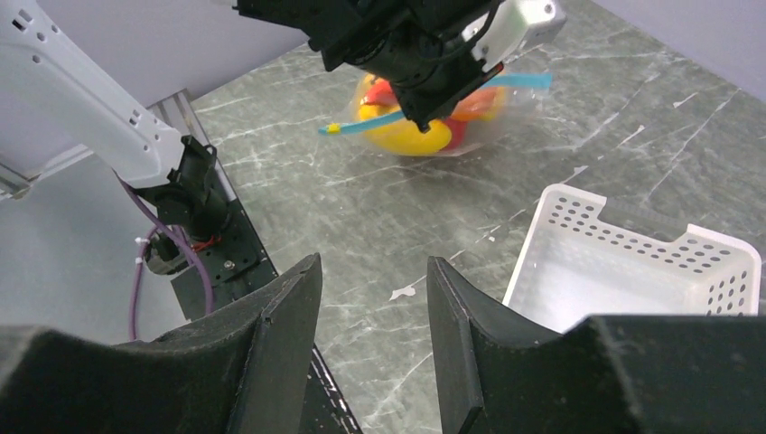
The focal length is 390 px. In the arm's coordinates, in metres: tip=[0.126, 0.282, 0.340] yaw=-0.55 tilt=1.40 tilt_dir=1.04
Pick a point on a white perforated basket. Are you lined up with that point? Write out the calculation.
White perforated basket: pixel (594, 268)
Spot straight below the gripper: (426, 381)
Gap right in the image ≈ 0.208 m
Gap up in the image ≈ 0.122 m
Image right, in the arm's axes = (cos(yaw), sin(yaw)) = (cos(-0.55), sin(-0.55)) = (0.853, -0.523)
Image up, in the arm's axes = (-sin(yaw), cos(yaw)) = (0.523, 0.853)
Move = gap right · image right + gap up · image up = 0.208 · (0.853, -0.523) + 0.122 · (0.523, 0.853) = (0.241, -0.005) m
Goal = tip + move = (0.126, 0.282) + (0.241, -0.005) = (0.367, 0.277) m
Distance to move = √(0.241² + (-0.005)²) = 0.241 m
Lined up (within 0.02 m)? 0.241 ≥ 0.02, so no
